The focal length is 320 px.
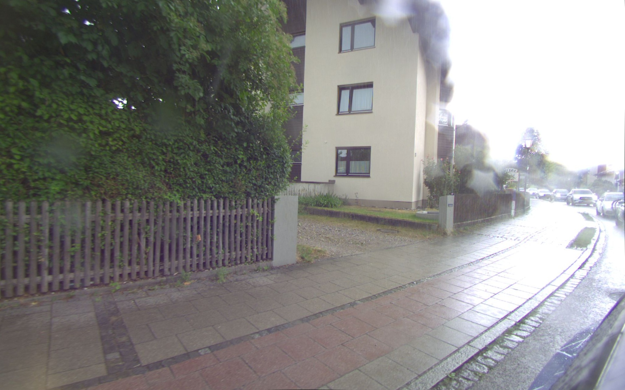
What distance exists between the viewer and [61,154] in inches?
143

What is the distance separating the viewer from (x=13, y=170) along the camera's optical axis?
3.40 m

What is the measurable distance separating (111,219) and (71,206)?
0.45m

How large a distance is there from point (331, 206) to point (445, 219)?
4.58 meters

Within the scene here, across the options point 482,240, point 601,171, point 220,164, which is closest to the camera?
point 220,164

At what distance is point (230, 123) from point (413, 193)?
11.0 m

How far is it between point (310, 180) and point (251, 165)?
859cm

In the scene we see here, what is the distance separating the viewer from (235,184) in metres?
4.98

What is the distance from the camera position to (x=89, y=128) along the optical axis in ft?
12.2

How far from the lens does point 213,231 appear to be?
4758 millimetres

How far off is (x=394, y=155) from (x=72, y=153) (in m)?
12.8

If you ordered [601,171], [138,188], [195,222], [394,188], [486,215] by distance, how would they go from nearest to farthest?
1. [138,188]
2. [195,222]
3. [486,215]
4. [394,188]
5. [601,171]

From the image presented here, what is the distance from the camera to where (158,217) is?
4253 millimetres

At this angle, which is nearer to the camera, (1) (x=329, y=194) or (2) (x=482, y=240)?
(2) (x=482, y=240)

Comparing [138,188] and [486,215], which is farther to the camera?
[486,215]

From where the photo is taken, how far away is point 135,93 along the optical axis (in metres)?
4.05

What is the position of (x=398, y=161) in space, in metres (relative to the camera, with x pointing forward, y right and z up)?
(14.55, 4.08, 1.29)

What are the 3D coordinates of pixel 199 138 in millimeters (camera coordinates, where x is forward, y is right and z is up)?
(4694, -1588, 741)

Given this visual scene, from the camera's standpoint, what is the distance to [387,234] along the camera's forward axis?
8.91 meters

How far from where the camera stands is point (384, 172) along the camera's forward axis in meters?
14.9

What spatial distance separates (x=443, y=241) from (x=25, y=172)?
8308mm

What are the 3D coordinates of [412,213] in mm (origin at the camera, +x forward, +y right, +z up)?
(11787, 3788, -780)

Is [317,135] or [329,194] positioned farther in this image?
[317,135]
